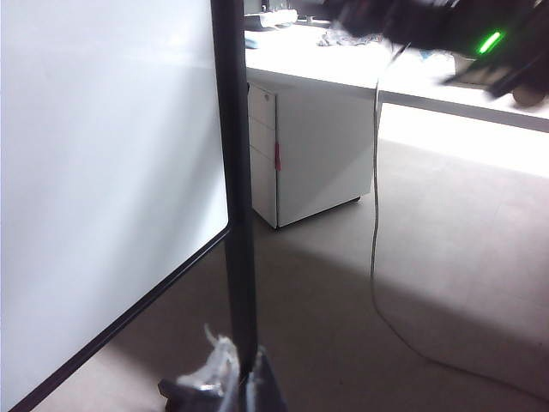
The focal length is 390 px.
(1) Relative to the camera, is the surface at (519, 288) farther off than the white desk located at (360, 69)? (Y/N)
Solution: Y
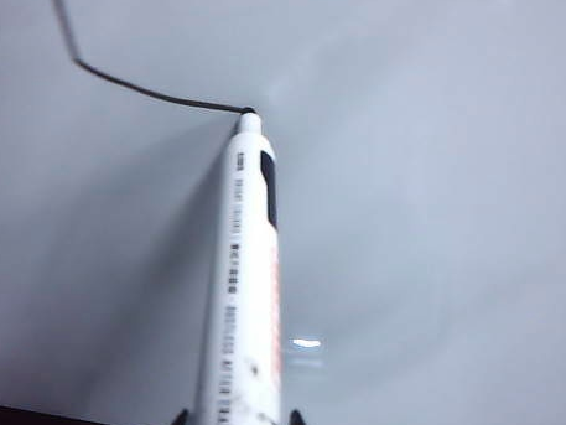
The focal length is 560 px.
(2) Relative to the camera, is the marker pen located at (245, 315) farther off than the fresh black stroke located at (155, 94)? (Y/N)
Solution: N
